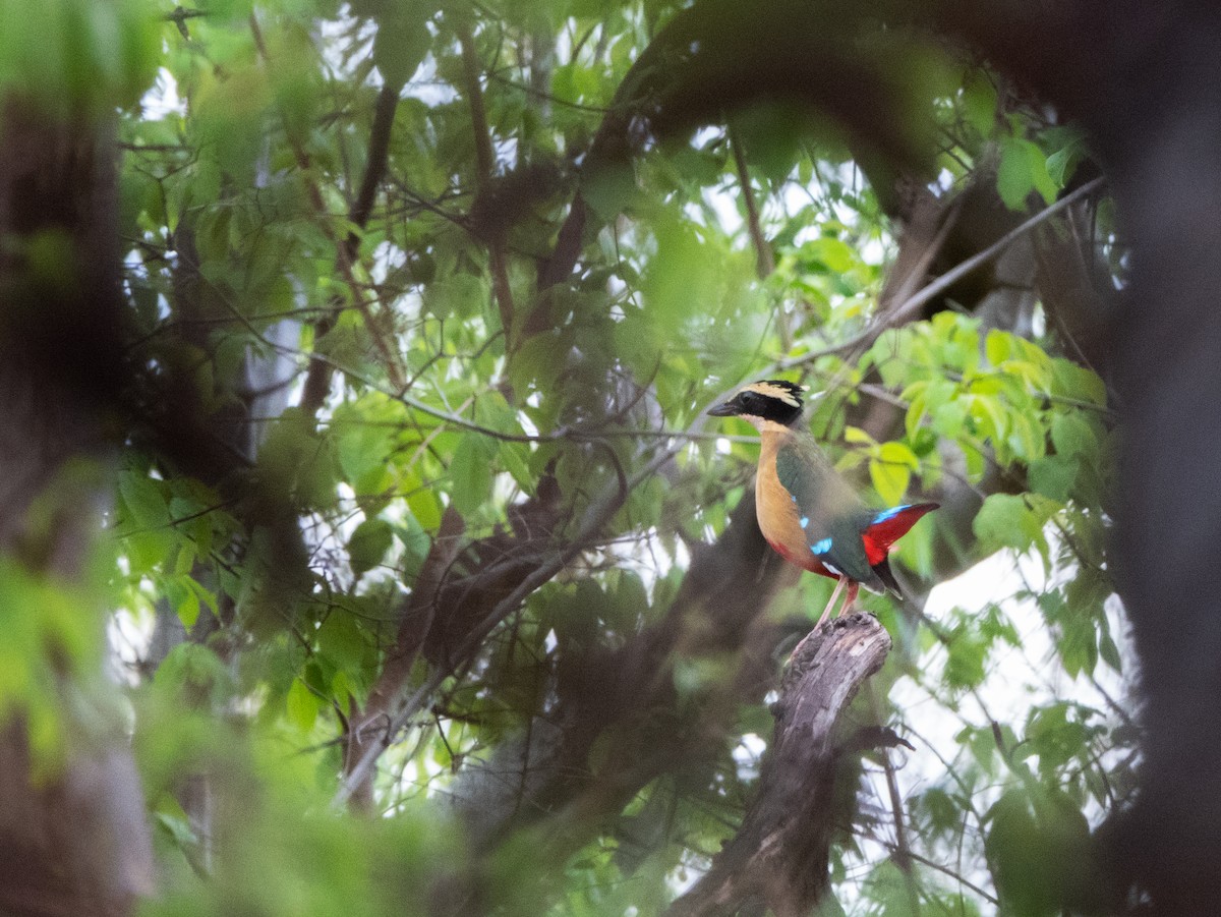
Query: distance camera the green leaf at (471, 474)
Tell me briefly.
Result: Roughly 95.8 cm from the viewpoint.
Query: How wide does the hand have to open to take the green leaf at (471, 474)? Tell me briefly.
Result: Roughly 2.9 cm.
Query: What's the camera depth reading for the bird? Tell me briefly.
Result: It's 93.9 cm away.
